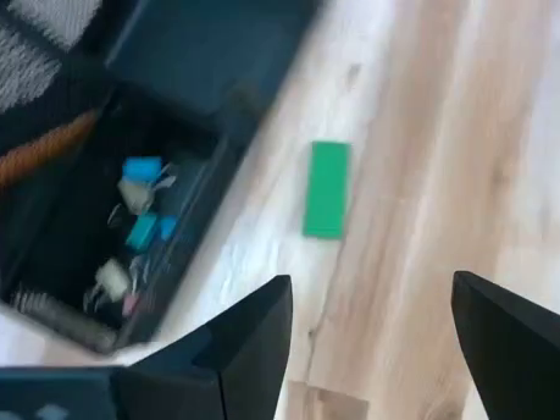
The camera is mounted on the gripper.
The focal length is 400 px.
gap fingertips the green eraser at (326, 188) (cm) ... 9.4
